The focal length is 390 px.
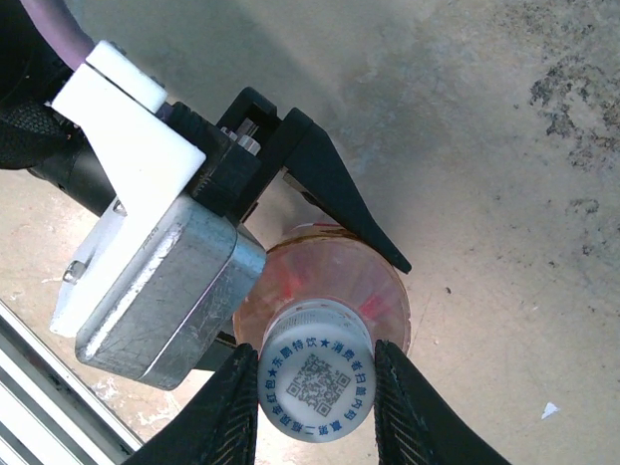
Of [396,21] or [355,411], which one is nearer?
[355,411]

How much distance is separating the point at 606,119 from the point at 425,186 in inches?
5.38

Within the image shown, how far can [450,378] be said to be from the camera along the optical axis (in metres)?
0.283

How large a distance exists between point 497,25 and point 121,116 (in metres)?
0.284

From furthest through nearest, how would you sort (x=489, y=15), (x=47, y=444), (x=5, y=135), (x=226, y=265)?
(x=47, y=444) → (x=489, y=15) → (x=5, y=135) → (x=226, y=265)

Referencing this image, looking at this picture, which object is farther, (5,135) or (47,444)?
(47,444)

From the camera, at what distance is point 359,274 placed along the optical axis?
0.460 feet

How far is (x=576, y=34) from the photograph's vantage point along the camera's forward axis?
0.883 feet

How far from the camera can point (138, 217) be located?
8.6 cm

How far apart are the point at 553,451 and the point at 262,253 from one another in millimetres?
313

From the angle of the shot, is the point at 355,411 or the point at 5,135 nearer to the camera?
the point at 355,411

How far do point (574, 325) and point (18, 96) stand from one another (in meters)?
0.343

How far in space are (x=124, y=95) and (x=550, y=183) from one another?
0.944ft

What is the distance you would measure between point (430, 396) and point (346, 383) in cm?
3.3

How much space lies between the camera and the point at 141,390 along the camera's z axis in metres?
0.286

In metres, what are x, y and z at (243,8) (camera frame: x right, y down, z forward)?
(-0.047, -0.157, 0.271)

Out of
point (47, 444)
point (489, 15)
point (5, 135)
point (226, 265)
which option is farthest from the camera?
point (47, 444)

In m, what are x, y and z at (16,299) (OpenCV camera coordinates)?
(-0.215, 0.049, 0.284)

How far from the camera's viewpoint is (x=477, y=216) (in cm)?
27.7

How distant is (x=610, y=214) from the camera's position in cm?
27.6

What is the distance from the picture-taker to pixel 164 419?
0.944 feet

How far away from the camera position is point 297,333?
9.5 cm

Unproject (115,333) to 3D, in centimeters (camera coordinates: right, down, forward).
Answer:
(-4.0, 2.1, 8.1)
